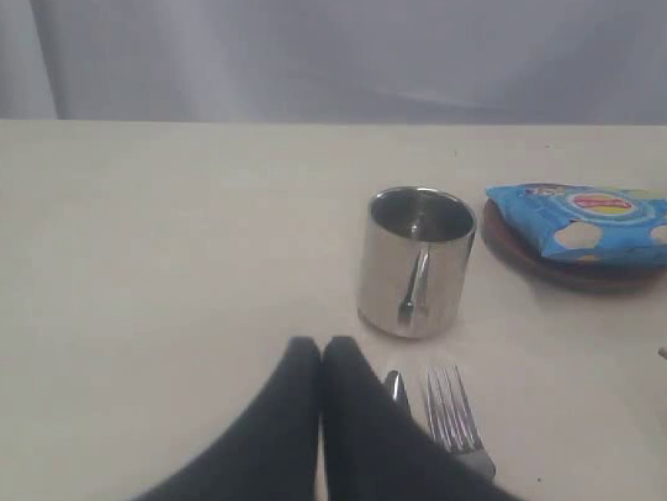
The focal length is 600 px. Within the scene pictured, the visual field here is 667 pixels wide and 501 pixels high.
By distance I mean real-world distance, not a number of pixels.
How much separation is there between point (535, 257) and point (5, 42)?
0.687 metres

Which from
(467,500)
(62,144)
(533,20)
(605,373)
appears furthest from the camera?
(533,20)

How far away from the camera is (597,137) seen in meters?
0.704

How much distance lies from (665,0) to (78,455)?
0.983m

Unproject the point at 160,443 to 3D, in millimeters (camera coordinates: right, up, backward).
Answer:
(-88, -98, -314)

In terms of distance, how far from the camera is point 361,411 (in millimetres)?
85

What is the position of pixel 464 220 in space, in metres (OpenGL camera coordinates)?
(0.081, 0.019, -0.376)

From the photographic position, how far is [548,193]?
48.6 centimetres

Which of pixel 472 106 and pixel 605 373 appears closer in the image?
pixel 605 373

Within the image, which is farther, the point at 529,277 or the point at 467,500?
the point at 529,277

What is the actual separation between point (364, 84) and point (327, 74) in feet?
0.197

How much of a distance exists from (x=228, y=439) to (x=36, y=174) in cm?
53.9

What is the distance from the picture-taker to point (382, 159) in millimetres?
619

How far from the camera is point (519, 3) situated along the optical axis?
0.876 metres

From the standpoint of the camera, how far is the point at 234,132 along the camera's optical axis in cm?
65.5

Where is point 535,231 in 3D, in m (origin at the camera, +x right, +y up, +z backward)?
(0.146, 0.014, -0.442)

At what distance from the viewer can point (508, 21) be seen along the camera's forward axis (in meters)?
0.889

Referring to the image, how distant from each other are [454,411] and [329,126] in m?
0.420

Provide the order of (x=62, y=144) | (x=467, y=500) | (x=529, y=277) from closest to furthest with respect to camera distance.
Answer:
(x=467, y=500) < (x=529, y=277) < (x=62, y=144)

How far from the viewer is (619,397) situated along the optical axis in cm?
36.4

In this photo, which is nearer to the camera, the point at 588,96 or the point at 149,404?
the point at 149,404

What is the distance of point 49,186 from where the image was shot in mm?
530

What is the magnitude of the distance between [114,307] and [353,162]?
29.4 cm
